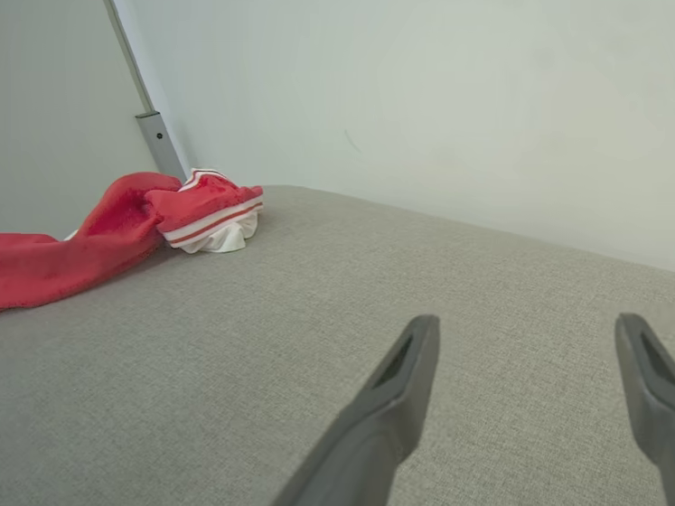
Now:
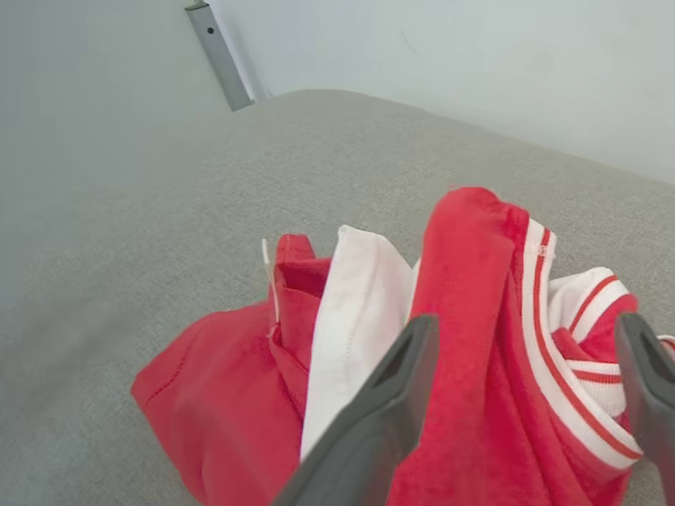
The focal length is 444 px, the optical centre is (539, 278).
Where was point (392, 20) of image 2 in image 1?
[338, 125]
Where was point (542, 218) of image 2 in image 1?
[473, 279]
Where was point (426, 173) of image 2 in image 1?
[369, 249]
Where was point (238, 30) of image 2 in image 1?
[186, 135]
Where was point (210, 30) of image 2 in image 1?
[160, 135]
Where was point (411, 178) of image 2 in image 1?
[356, 254]
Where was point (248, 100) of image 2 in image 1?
hidden
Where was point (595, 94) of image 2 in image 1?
[520, 182]
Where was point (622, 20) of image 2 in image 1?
[536, 122]
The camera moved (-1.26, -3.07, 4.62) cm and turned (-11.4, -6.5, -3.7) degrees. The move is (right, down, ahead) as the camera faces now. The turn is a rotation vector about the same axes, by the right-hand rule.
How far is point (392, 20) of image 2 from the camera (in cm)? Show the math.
Match in image 1: (338, 125)
Lens distortion: small
Corrected for the turn = (338, 125) rotated by (11.4, 6.5, 3.7) degrees = (394, 15)
Disparity in y = 15 − 20 = -5 px, too small to triangulate
Estimated depth ≈ 62.0 cm
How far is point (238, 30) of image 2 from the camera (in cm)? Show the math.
Match in image 1: (186, 135)
Lens distortion: too large to triangulate
Estimated depth ≈ 82.6 cm
